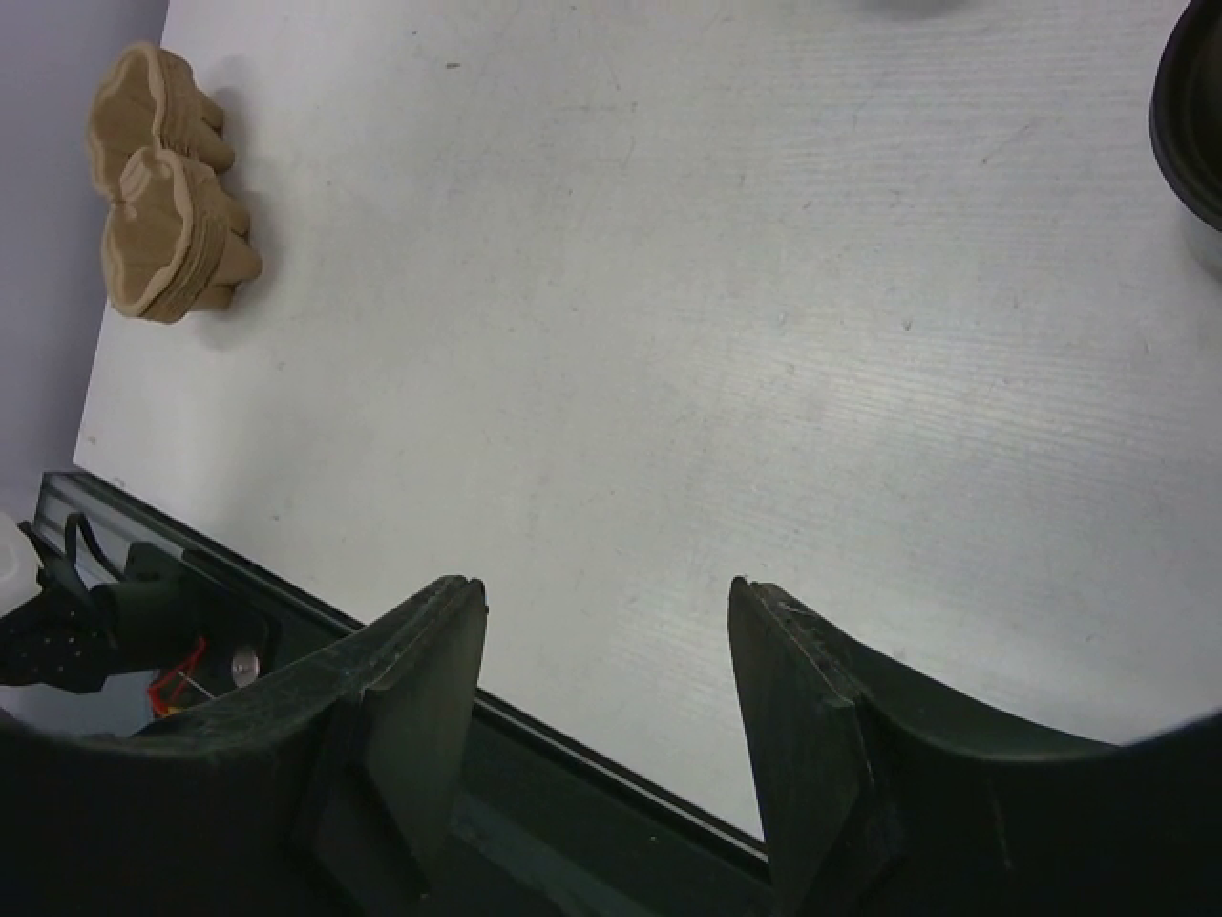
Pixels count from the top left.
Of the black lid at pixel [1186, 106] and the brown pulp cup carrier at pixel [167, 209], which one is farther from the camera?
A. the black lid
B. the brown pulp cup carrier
B.
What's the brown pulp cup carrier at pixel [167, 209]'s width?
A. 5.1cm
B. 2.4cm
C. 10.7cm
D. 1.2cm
C.
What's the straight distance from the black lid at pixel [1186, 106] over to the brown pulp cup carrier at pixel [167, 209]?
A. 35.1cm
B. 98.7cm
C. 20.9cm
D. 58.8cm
D.
